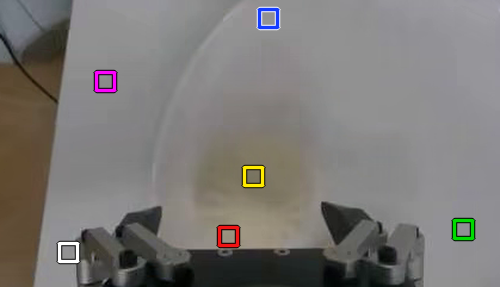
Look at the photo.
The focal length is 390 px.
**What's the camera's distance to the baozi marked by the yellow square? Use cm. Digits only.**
27.8

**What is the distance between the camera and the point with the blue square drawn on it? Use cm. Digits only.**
25.6

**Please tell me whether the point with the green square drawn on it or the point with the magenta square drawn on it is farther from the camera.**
point with the green square drawn on it

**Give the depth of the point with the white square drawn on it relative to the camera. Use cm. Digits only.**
26.7

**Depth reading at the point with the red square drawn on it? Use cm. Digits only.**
27.9

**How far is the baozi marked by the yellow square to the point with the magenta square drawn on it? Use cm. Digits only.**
12.1

